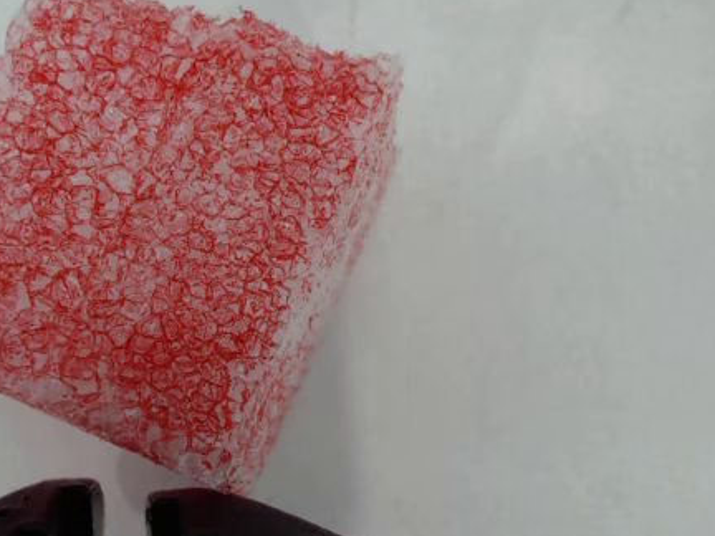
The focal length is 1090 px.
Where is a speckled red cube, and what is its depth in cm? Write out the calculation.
Location: (129, 244)
Edges: (53, 415), (225, 20)
Size in pixels = √((225 − 53)² + (415 − 20)²) = 431 px
Real size ≈ 5.0 cm
Depth = focal length × real size / size in pixels = 1090 × 5.0 / 431 = 12.6 cm
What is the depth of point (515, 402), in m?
0.159
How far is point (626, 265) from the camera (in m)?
0.159
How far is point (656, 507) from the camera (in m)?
0.156
